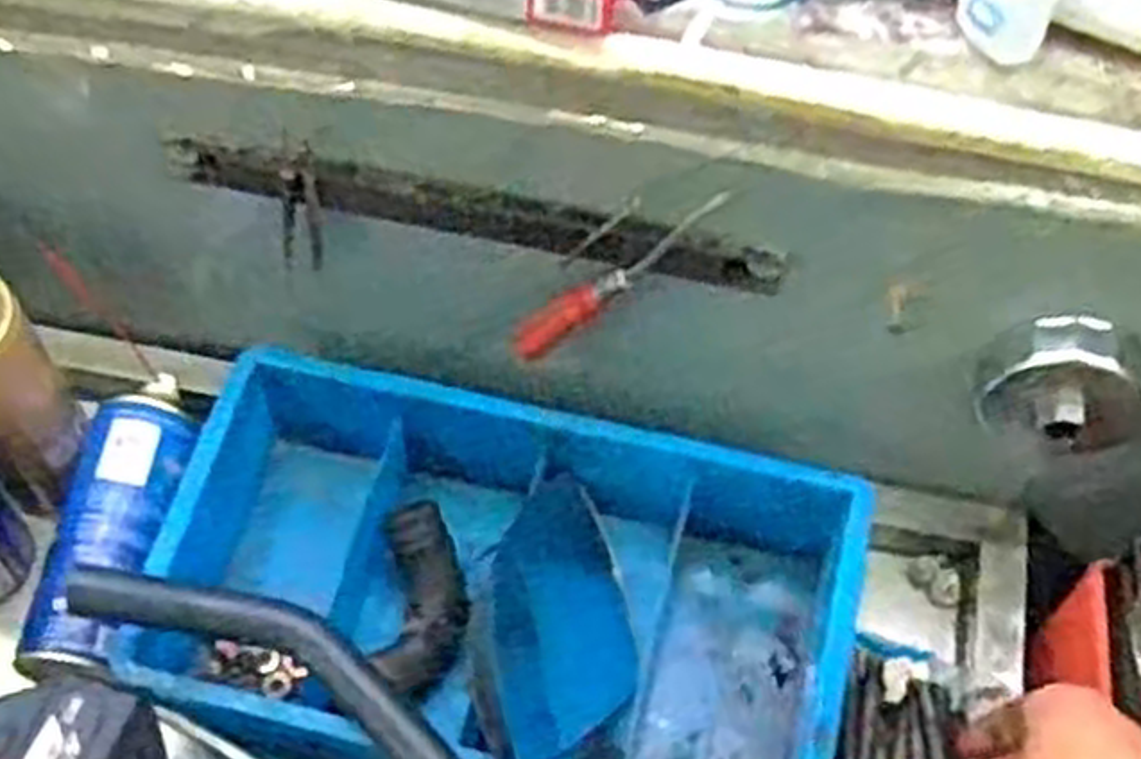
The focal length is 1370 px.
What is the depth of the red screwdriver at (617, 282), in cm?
65.7
